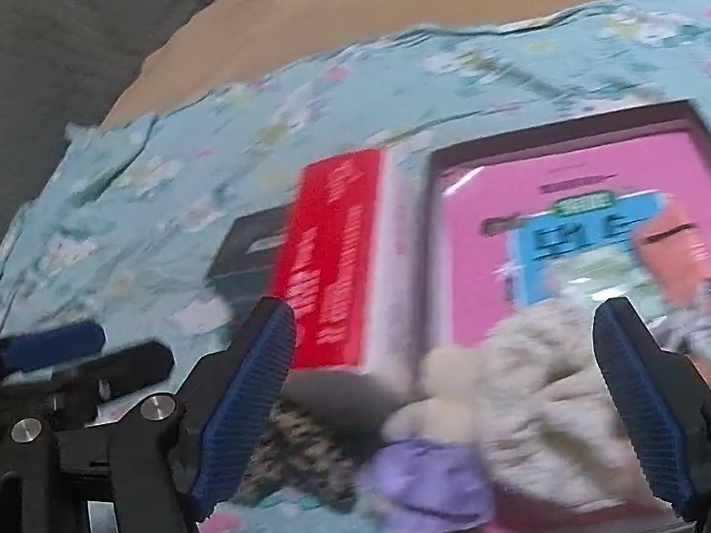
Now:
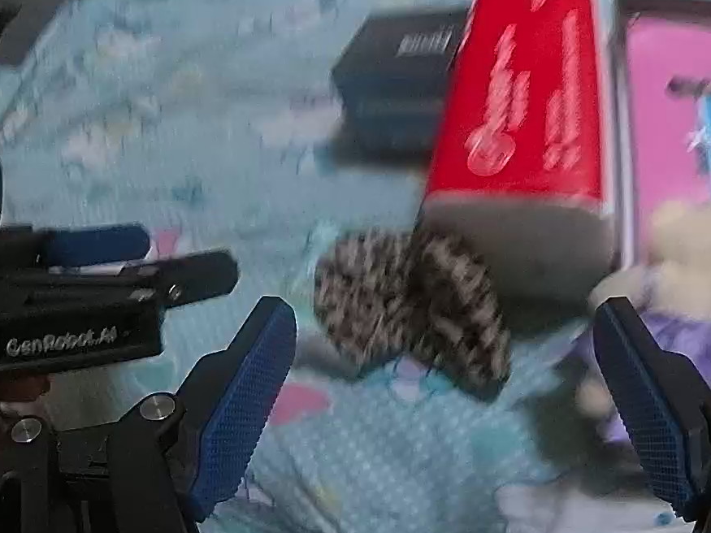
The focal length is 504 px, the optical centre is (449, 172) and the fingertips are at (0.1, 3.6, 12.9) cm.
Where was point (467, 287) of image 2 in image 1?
[294, 433]
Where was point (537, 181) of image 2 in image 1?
[316, 358]
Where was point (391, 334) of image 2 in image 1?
[267, 470]
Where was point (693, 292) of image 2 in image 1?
[451, 419]
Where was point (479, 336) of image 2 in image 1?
[313, 467]
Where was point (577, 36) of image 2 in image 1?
[358, 225]
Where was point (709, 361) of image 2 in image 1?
[458, 473]
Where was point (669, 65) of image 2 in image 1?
[482, 207]
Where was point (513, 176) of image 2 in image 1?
[302, 355]
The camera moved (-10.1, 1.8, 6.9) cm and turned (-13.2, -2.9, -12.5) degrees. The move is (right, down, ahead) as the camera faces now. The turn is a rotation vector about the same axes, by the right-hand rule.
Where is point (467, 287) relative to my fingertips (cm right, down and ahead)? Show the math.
Same point in image 1: (294, 433)
Lens distortion: too large to triangulate
Estimated depth ~ 19.9 cm
Right of the camera = (x - centre x) * depth / focal length = (467 - 449) * 19.9 / 504 = 0.7 cm
Down from the camera = (y - centre y) * depth / focal length = (287 - 172) * 19.9 / 504 = 4.5 cm
Offset = (right, down, depth) - fingertips = (0.7, 4.5, 19.9) - (0.1, 3.6, 12.9) = (0.6, 0.9, 7.0) cm
Between the fingers? no
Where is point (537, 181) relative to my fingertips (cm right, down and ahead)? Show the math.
Same point in image 1: (316, 358)
Lens distortion: too large to triangulate
Estimated depth ~ 18.3 cm
Right of the camera = (x - centre x) * depth / focal length = (537 - 449) * 18.3 / 504 = 3.2 cm
Down from the camera = (y - centre y) * depth / focal length = (181 - 172) * 18.3 / 504 = 0.3 cm
Offset = (right, down, depth) - fingertips = (3.2, 0.3, 18.3) - (0.1, 3.6, 12.9) = (3.1, -3.3, 5.4) cm
Between the fingers? no
